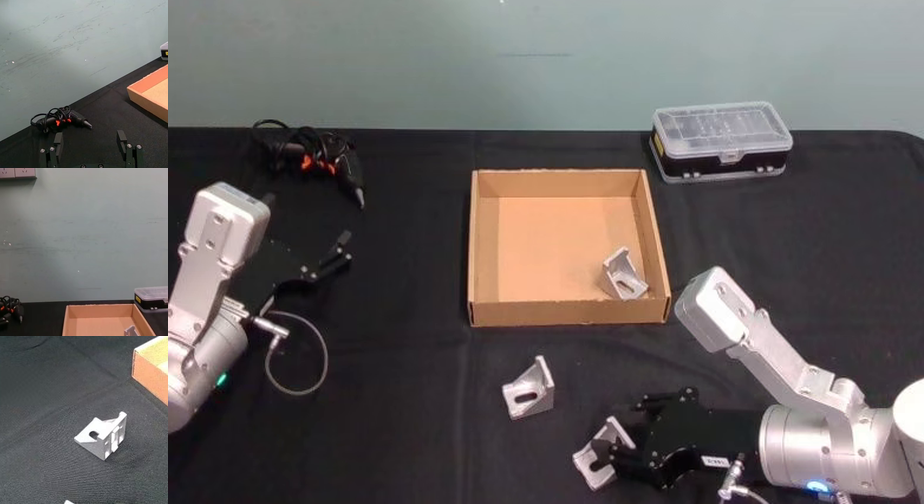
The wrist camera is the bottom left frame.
**I'd like the distance from the camera to the point at (134, 496). Use millimeters.**
206

**Give the depth of the point at (167, 444) relative to the camera. Use millimeters.**
237

**Work out how far the point at (130, 470) is from the camera's viewpoint. Use millimeters.**
222

**Work out how far the point at (23, 503) is from the camera's viewpoint. Use millimeters.**
210

**what is distance of the point at (105, 351) to the camera
Use millimeters.**
336

